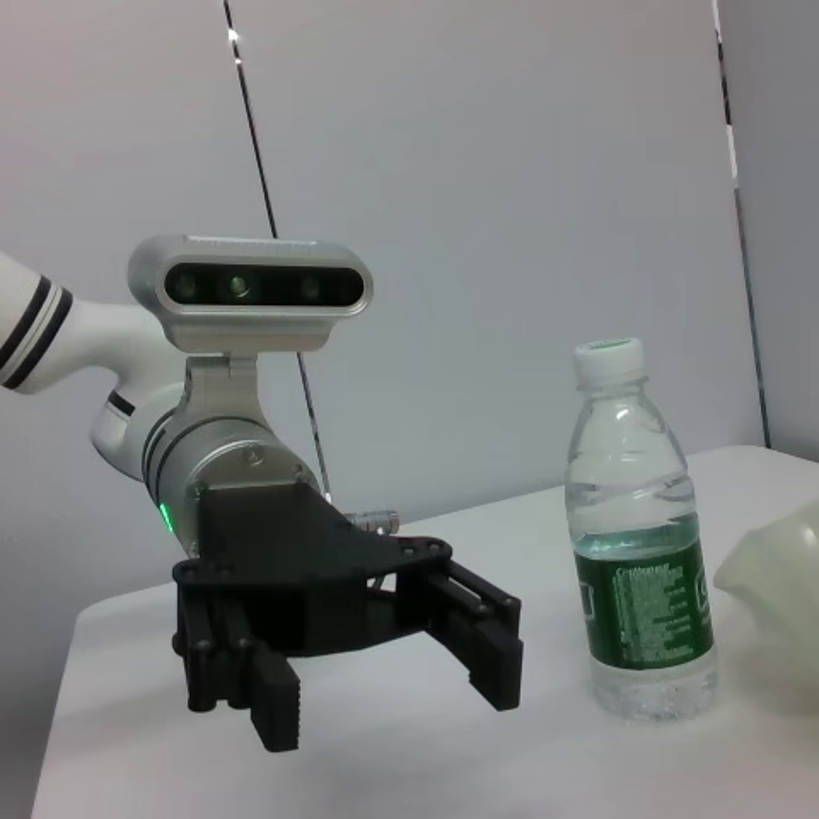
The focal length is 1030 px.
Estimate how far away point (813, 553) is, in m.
0.548
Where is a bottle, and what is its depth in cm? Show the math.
Pixel: (630, 499)
Edges: (607, 342), (661, 720)
Size in the image = √((661 − 607)² + (720 − 342)²) = 382 px
Actual size ≈ 17.8 cm
Distance = focal length × actual size / size in the image = 1030 × 17.8 / 382 = 48.0 cm
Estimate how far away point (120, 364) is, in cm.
51.6
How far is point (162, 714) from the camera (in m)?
0.594
